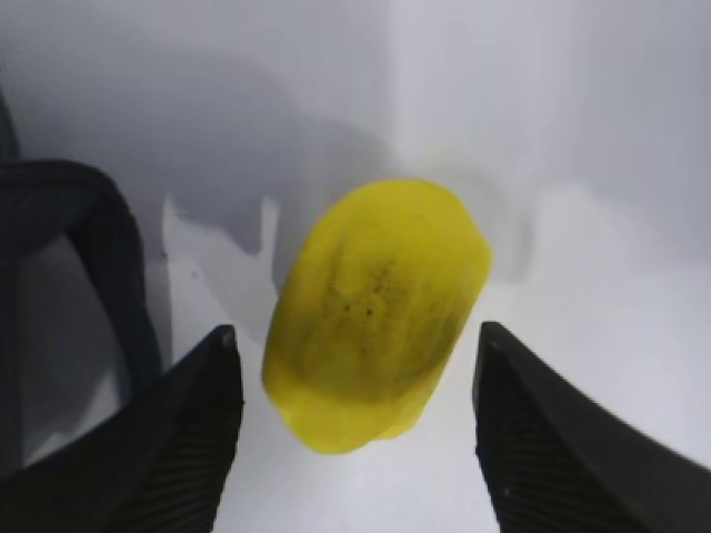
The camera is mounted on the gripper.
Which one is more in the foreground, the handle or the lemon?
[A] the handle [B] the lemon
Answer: B
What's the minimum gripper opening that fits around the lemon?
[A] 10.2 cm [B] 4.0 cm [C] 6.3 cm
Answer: B
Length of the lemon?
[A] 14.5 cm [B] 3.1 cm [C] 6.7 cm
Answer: C
